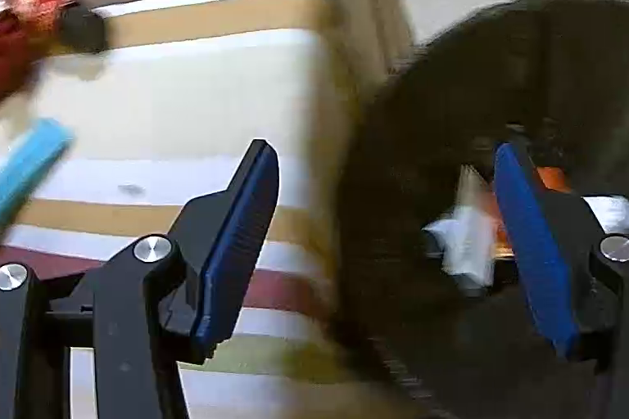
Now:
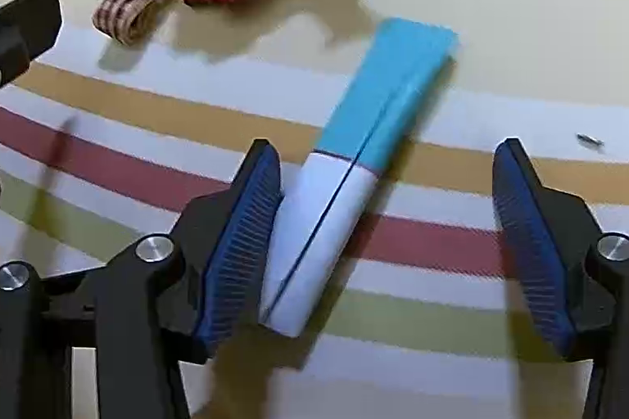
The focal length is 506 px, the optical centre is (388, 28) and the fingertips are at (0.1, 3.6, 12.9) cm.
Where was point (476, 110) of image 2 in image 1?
[70, 173]
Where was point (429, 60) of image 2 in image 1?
[45, 145]
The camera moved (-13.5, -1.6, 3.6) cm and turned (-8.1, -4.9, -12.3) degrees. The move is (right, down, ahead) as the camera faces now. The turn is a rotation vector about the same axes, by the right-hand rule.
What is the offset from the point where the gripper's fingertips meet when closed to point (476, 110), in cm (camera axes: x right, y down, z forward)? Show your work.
Same point in image 1: (70, 173)
Lens distortion: too large to triangulate
Depth by eye: about 13.4 cm
Right of the camera = (x - centre x) * depth / focal length = (476 - 388) * 13.4 / 506 = 2.3 cm
Down from the camera = (y - centre y) * depth / focal length = (110 - 28) * 13.4 / 506 = 2.2 cm
From the fingertips = (right, down, depth) - fingertips = (2.3, 2.2, 13.4) - (0.1, 3.6, 12.9) = (2.2, -1.4, 0.5) cm
If I closed now, would that point be between the fingertips? maybe
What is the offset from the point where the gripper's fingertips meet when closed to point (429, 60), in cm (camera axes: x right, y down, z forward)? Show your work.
Same point in image 1: (45, 145)
Lens distortion: too large to triangulate
Depth by eye: about 13.7 cm
Right of the camera = (x - centre x) * depth / focal length = (429 - 388) * 13.7 / 506 = 1.1 cm
Down from the camera = (y - centre y) * depth / focal length = (60 - 28) * 13.7 / 506 = 0.9 cm
From the fingertips = (right, down, depth) - fingertips = (1.1, 0.9, 13.7) - (0.1, 3.6, 12.9) = (1.0, -2.7, 0.8) cm
If I closed now, would that point be between the fingertips? no
